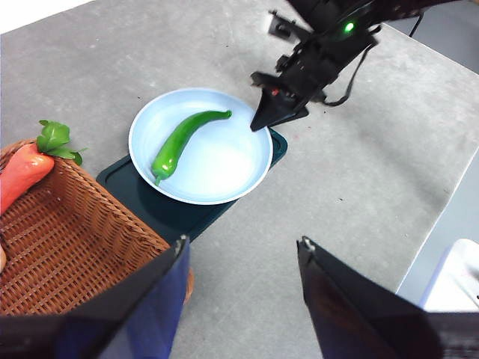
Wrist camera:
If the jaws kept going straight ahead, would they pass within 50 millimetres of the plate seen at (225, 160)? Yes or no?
No
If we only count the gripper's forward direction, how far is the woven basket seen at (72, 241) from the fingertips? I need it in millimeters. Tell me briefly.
Roughly 247 millimetres ahead of the tips.
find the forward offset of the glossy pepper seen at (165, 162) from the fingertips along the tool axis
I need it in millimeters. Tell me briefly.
Approximately 322 millimetres.
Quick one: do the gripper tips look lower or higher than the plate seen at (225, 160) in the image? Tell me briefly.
The gripper tips are lower in the image.
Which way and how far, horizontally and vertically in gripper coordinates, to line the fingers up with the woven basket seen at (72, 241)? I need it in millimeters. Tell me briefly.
Move 209 millimetres left and 143 millimetres down.
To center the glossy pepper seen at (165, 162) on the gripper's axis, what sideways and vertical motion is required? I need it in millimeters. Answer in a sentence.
It's 107 millimetres left and 67 millimetres down in the gripper's frame.
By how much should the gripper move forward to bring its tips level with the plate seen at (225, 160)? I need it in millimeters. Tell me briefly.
384 millimetres from the fingertips.
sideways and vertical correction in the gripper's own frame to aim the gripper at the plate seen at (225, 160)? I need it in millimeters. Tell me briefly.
Go 30 millimetres left and 83 millimetres down.
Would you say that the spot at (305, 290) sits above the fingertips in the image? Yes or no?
No.
